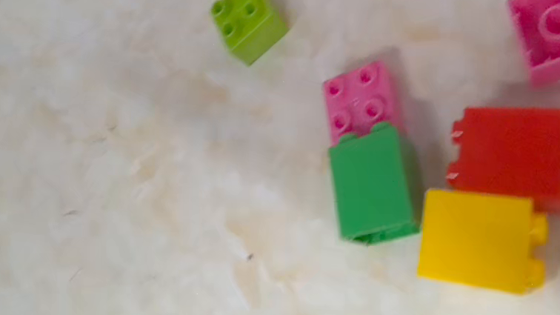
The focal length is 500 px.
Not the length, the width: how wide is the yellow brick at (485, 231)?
I'd put it at 0.040 m.
